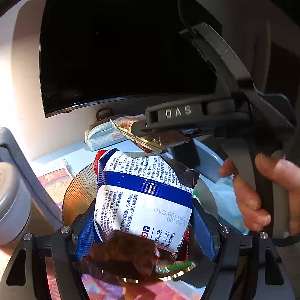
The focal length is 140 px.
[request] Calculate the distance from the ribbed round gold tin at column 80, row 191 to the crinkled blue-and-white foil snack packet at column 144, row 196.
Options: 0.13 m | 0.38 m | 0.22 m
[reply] 0.22 m
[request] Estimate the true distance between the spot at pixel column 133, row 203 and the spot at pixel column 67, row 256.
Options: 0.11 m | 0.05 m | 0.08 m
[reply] 0.05 m
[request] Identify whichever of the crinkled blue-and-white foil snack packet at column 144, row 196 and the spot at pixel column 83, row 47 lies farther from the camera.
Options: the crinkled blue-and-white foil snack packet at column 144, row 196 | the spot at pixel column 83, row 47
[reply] the spot at pixel column 83, row 47
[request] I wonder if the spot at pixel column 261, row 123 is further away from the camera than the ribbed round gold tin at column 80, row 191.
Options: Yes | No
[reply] No
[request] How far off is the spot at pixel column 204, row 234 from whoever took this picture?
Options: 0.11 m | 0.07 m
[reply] 0.07 m
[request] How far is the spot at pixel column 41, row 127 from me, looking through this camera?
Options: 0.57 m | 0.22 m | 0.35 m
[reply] 0.35 m
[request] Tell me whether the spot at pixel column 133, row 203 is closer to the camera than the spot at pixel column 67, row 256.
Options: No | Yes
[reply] No
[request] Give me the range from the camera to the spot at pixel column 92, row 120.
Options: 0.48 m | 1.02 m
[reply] 0.48 m
